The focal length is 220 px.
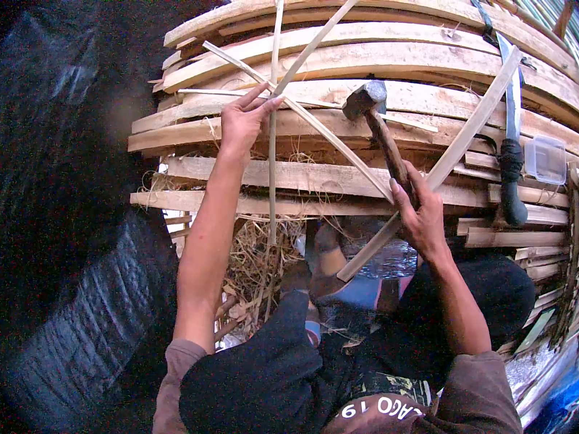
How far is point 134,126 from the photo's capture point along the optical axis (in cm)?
48.8

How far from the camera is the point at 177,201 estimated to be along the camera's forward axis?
497mm

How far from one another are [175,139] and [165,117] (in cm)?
8.5

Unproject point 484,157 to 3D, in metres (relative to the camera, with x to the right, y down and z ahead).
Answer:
(0.324, -0.098, 0.254)

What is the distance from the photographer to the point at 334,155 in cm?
39.5

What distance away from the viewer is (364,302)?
0.449 metres

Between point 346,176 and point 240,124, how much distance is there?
194mm

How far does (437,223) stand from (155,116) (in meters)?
0.657

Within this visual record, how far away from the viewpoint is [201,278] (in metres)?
0.289

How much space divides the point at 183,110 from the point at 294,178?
0.314m

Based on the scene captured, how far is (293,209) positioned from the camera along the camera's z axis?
1.408 ft

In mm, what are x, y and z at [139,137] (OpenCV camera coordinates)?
(-421, -219, 488)

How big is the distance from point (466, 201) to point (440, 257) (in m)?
0.129

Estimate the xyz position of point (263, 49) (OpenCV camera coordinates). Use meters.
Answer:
(-0.054, -0.327, 0.341)

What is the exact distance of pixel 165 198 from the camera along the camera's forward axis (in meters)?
0.505

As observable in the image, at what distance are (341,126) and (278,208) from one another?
20.0 cm

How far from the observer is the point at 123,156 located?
0.527 metres

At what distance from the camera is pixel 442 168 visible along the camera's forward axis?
29.1 centimetres
